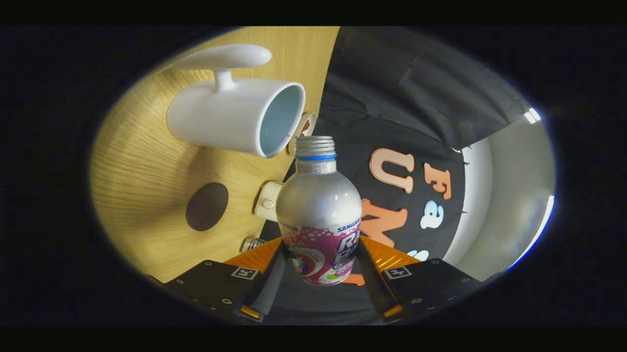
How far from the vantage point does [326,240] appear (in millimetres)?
102

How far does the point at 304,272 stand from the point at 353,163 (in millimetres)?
750

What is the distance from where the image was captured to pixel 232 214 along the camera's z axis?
0.31 m

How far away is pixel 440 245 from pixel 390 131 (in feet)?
2.89

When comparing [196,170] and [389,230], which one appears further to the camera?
[389,230]

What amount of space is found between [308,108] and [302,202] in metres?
0.56

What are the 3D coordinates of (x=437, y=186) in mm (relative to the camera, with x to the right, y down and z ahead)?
(739, 29, 796)

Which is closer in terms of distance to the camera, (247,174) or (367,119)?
(247,174)

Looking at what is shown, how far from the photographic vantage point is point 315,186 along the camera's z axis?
3.99 inches

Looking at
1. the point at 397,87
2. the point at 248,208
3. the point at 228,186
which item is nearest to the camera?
the point at 228,186

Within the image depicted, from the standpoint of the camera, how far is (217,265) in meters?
0.07

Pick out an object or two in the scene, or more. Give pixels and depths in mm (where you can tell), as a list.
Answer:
- dark coaster (206, 206): 213 mm
- bottle (319, 215): 96 mm
- white cup (230, 117)

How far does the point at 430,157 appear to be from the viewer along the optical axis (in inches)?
32.66

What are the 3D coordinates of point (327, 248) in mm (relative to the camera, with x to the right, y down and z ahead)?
(7, 54, 105)

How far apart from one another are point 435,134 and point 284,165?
0.97 meters

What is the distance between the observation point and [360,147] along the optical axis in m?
0.83

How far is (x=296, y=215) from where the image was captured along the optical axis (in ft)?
0.33

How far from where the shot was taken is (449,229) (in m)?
0.74
